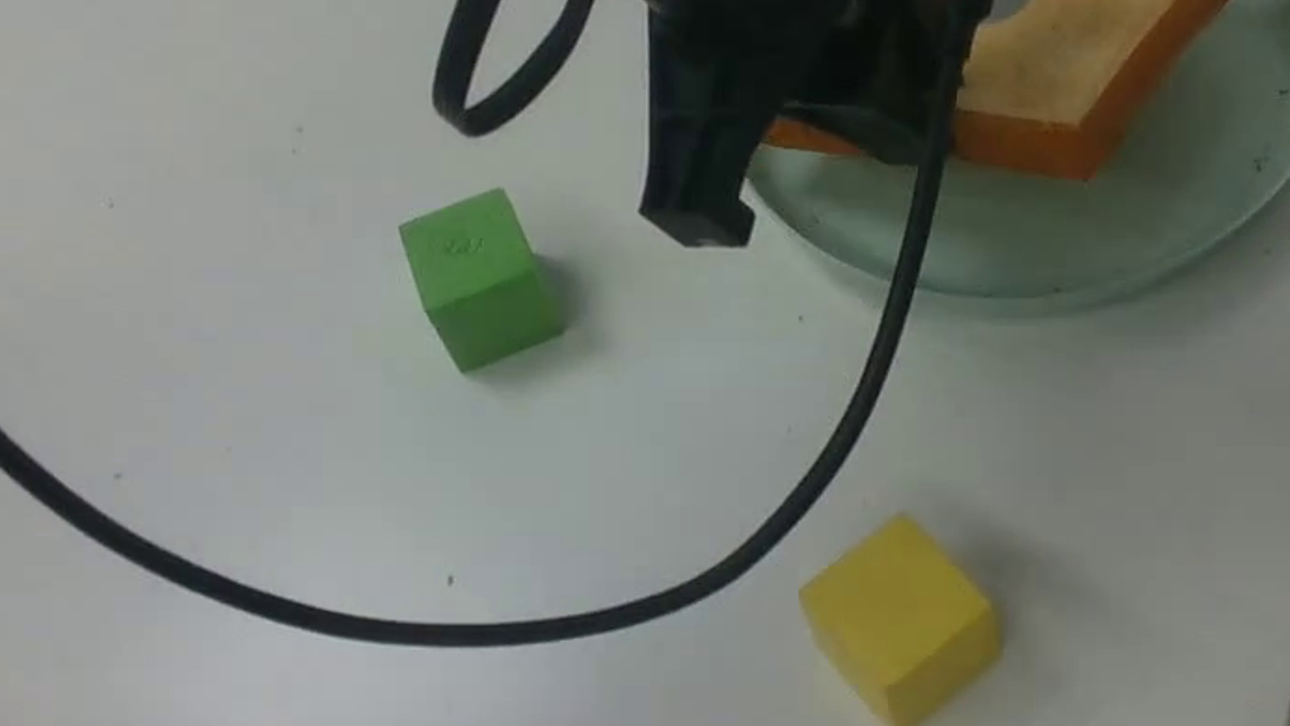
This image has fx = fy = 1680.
Query: If your gaze crosses the photo side to side and lands on the yellow cube located at (903, 620) later than the green cube located at (490, 300), which edge is it heading toward, right or left?
1. right
2. left
Result: 1
Query: Which way would you flick the green cube located at (490, 300), right or left from the camera's view, to shrink its gap to the yellow cube located at (903, 620)?
1. right
2. left
Result: 1
